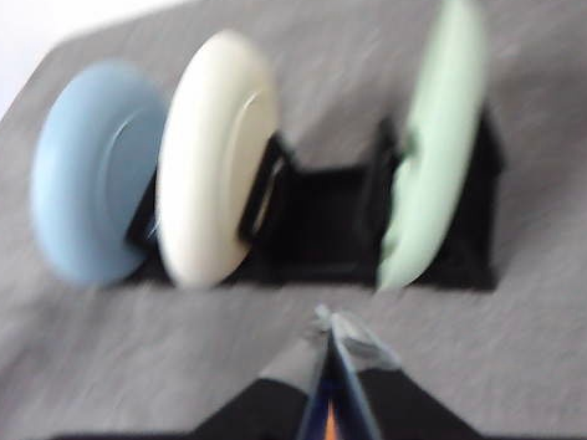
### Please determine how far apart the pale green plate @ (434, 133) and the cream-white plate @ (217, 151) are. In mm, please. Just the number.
154

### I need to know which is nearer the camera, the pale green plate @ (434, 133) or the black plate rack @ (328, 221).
pale green plate

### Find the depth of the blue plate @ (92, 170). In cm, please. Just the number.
43.7

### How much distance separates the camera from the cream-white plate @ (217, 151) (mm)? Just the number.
361

